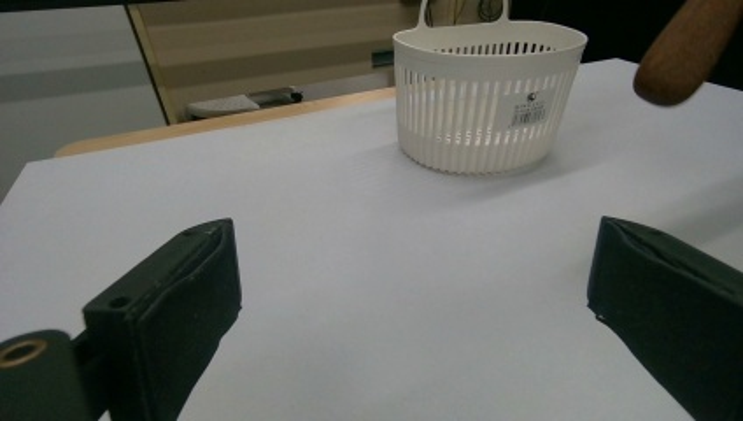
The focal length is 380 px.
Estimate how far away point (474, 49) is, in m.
0.374
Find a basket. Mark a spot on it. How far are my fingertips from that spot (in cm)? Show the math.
Where the fingertips would meet: pixel (404, 235), depth ~ 11.4 cm
Basket: pixel (484, 93), depth ~ 28.2 cm
Ahead = object depth - fingertip depth = 28.2 - 11.4 = 16.8 cm
Right of the fingertips ~ 7.4 cm
Down from the fingertips ~ -9.4 cm
Straight-line distance = sqrt(ahead**2 + right**2 + down**2) = sqrt(16.8**2 + 7.4**2 + (-9.4)**2) = 20.6 cm
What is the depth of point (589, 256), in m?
0.244
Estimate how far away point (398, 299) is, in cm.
22.0
